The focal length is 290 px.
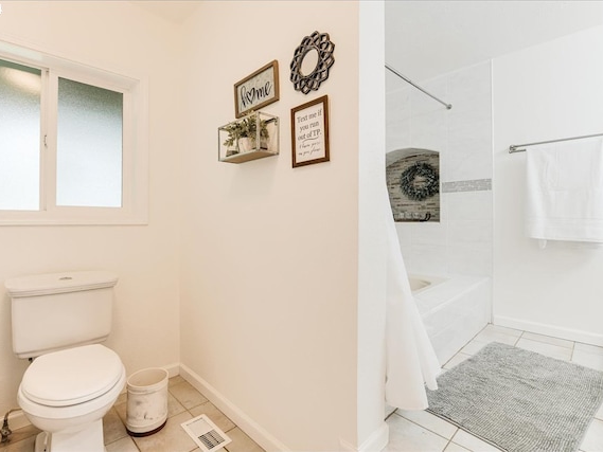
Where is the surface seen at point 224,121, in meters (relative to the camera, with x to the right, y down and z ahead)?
(-0.46, -0.62, 1.72)

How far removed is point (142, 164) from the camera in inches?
76.3

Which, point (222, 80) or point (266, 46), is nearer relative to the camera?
point (266, 46)

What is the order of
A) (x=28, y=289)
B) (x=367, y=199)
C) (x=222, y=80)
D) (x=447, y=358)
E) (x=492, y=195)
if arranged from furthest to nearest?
(x=492, y=195) → (x=447, y=358) → (x=222, y=80) → (x=28, y=289) → (x=367, y=199)

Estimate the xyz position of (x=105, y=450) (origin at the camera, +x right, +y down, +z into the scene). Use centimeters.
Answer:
(-94, 108, 138)

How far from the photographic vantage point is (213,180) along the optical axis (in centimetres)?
181

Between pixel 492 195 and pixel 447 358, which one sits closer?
pixel 447 358

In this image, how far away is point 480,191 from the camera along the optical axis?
2879 mm

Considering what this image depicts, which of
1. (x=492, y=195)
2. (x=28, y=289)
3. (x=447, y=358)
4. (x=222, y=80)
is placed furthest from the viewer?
(x=492, y=195)

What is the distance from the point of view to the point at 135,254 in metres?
1.92

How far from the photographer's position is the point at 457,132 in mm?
2993

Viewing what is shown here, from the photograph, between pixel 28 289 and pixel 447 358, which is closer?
pixel 28 289

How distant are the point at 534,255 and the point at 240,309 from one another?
261 centimetres

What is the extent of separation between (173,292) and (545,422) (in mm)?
2277

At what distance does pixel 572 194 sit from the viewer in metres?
2.39

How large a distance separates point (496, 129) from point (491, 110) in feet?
0.61

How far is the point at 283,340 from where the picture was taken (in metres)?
1.35

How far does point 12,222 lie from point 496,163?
364 centimetres

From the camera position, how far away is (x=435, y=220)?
3120 millimetres

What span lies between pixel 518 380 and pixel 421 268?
1.42 m

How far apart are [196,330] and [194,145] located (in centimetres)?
125

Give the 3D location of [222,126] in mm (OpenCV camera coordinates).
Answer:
(-473, -588, 1718)

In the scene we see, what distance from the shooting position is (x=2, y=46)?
58.4 inches
